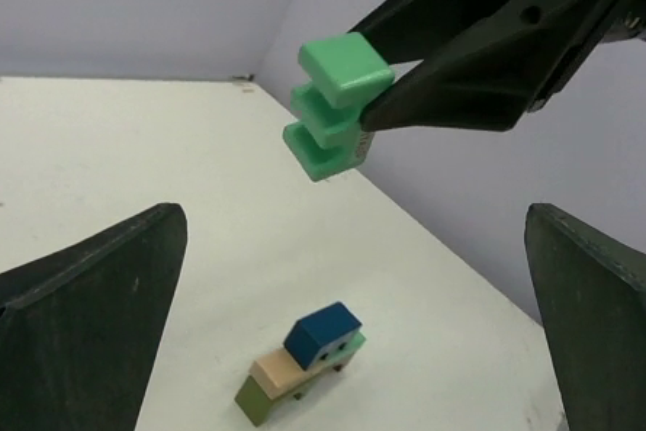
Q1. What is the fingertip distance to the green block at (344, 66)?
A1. About 0.107 metres

